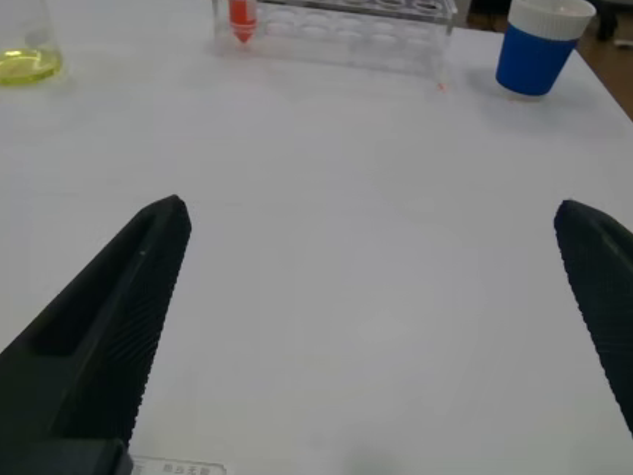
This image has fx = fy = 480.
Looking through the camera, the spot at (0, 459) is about 6.8 centimeters away.
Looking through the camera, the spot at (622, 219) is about 36.1 centimeters away.
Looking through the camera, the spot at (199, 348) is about 25.8 centimeters away.
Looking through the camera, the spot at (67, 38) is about 50.4 centimeters away.
